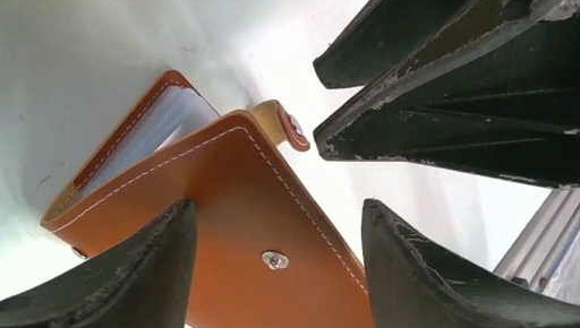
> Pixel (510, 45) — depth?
0.128 m
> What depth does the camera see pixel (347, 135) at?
0.156 m
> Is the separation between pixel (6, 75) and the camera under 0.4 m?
yes
